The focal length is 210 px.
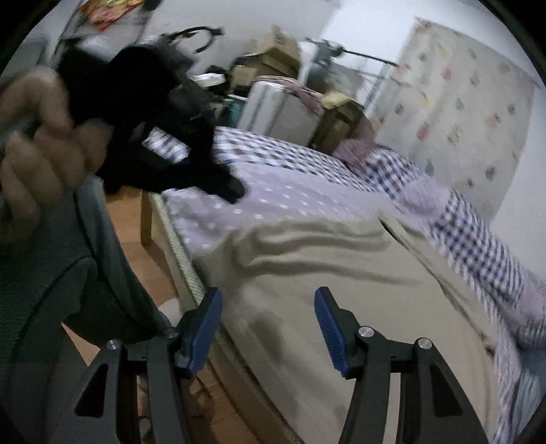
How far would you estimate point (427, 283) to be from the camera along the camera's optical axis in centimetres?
27.7

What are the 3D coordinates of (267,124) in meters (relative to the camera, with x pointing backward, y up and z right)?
(-1.051, 0.623, -0.011)

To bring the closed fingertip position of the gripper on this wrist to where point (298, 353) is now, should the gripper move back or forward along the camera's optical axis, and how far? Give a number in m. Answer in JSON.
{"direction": "forward", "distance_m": 0.033}

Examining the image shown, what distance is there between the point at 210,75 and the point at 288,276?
142.5 centimetres

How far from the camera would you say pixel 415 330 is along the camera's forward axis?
18.8cm

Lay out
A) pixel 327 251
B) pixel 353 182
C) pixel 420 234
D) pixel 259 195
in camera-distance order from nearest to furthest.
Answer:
pixel 327 251
pixel 259 195
pixel 420 234
pixel 353 182

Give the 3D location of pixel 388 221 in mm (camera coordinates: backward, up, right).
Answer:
(-452, 34, 290)

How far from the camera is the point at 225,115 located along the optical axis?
131.8 cm

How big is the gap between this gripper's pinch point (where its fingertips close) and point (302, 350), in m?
0.078

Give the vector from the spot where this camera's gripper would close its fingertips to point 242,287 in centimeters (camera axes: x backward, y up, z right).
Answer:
(-8.7, -1.8, -2.9)

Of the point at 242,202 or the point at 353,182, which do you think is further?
the point at 353,182

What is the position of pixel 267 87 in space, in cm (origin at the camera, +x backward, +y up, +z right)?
(-100.1, 86.4, -1.0)

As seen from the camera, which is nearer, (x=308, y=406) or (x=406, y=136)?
(x=308, y=406)

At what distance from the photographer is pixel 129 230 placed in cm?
77.5

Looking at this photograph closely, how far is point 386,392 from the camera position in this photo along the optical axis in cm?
4.2

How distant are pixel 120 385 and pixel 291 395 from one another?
0.148 m

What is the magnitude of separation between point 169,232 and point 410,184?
0.985 m

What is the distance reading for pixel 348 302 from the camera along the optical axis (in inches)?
7.93

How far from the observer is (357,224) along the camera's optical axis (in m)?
0.316

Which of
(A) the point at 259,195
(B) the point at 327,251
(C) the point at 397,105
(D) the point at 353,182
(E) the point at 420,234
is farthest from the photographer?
(C) the point at 397,105

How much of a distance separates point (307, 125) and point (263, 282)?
1230mm

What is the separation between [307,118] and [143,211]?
1049 millimetres

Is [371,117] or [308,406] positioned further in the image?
[371,117]

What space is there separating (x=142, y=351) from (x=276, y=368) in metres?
0.133

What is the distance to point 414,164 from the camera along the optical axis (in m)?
0.967

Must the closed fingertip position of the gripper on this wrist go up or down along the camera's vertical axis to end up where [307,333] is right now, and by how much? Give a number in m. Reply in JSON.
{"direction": "down", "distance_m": 0.054}

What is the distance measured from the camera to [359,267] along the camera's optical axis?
24.5 cm
